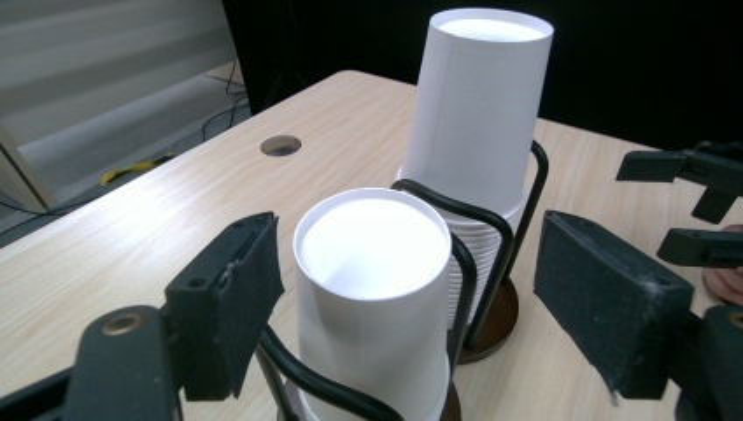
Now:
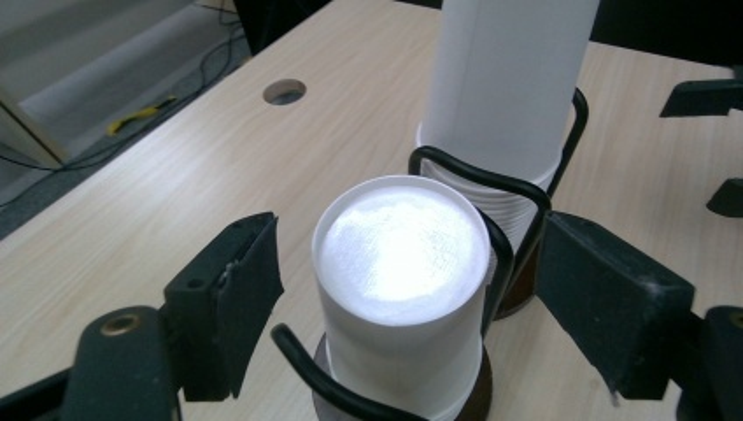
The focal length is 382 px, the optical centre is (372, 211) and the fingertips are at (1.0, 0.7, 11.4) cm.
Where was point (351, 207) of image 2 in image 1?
[331, 211]
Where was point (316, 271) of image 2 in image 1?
[295, 257]
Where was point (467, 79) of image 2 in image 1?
[439, 120]
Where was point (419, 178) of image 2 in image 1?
[393, 191]
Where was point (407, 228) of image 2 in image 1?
[381, 228]
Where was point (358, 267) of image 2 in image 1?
[334, 255]
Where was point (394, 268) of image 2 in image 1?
[367, 259]
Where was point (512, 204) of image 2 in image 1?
[481, 238]
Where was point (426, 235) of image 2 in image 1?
[398, 235]
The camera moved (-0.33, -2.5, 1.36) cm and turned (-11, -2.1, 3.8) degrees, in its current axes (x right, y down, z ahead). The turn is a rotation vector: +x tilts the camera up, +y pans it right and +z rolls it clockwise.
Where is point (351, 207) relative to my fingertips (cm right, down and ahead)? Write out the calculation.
In image 1: (331, 211)
Lens distortion: small
Corrected for the turn = (331, 211) rotated by (11, 2.1, -3.8) degrees = (342, 139)
Disparity in y = 139 - 207 = -68 px
Pixels from centre = 139 - 211 = -72 px
Depth = (focal length * move down - pixels from centre * move ahead) / disparity = (382 * (-2.5) - (-72) * 1.36) / (-68) = (-955 - (-97.92)) / (-68) = -857.08 / (-68) = 12.6 cm
Right of the camera = (x - centre x) * depth / focal length = (351 - 372) * 12.6 / 382 = -0.7 cm
Down from the camera = (y - centre y) * depth / focal length = (207 - 211) * 12.6 / 382 = -0.1 cm
From the fingertips = (right, down, depth) - fingertips = (-0.7, -0.1, 12.6) - (1.0, 0.7, 11.4) = (-1.7, -0.8, 1.2) cm
Would the fingertips close on that exact spot? maybe
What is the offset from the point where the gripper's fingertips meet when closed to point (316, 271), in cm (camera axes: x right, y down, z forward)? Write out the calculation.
In image 1: (295, 257)
Lens distortion: small
Corrected for the turn = (295, 257) rotated by (11, 2.1, -3.8) degrees = (311, 188)
Disparity in y = 188 - 271 = -83 px
Pixels from centre = 188 - 211 = -23 px
Depth = (focal length * move down - pixels from centre * move ahead) / disparity = (382 * (-2.5) - (-23) * 1.36) / (-83) = (-955 - (-31.28)) / (-83) = -923.72 / (-83) = 11.1 cm
Right of the camera = (x - centre x) * depth / focal length = (316 - 372) * 11.1 / 382 = -1.6 cm
Down from the camera = (y - centre y) * depth / focal length = (271 - 211) * 11.1 / 382 = 1.7 cm
From the fingertips = (right, down, depth) - fingertips = (-1.6, 1.7, 11.1) - (1.0, 0.7, 11.4) = (-2.6, 1.0, -0.3) cm
Would the fingertips close on that exact spot? maybe
